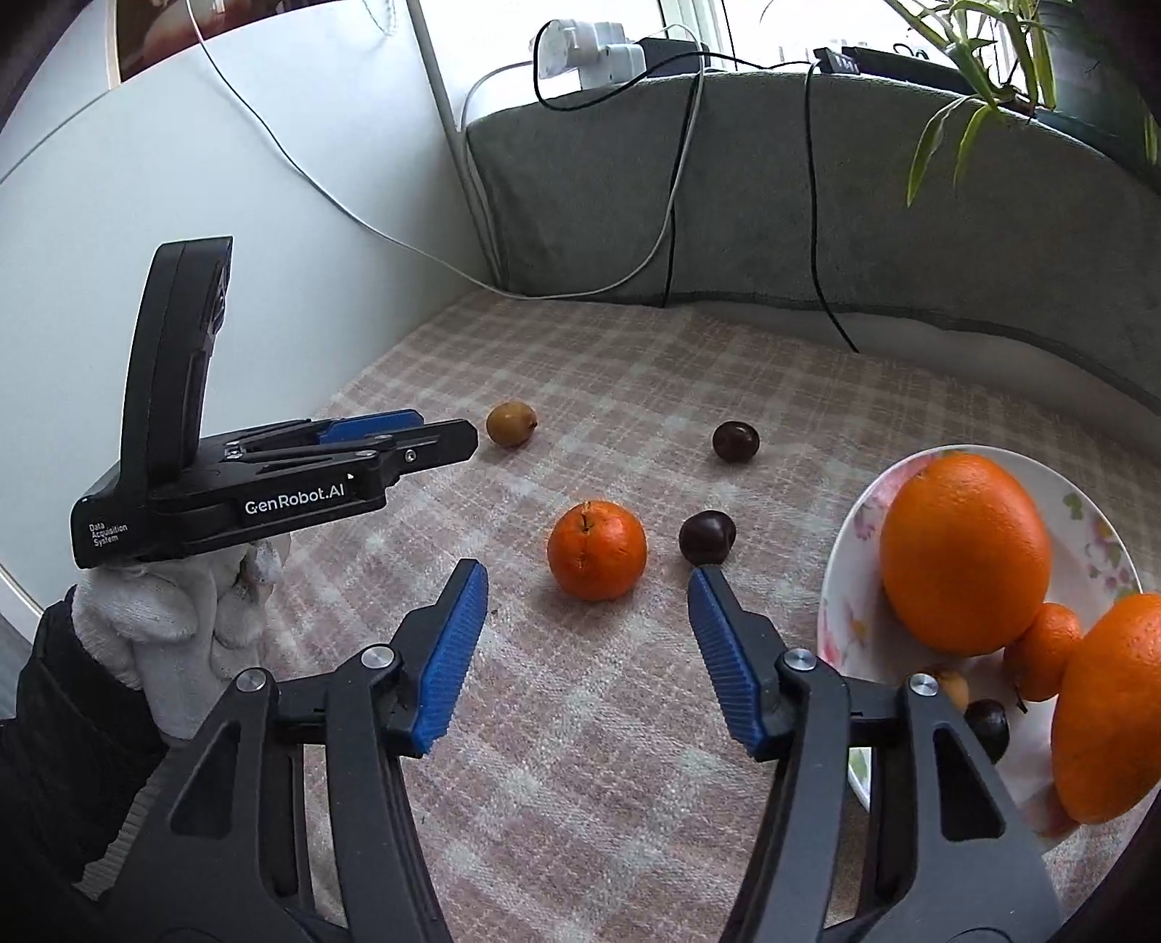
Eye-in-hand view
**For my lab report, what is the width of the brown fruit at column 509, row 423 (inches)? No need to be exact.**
1 in

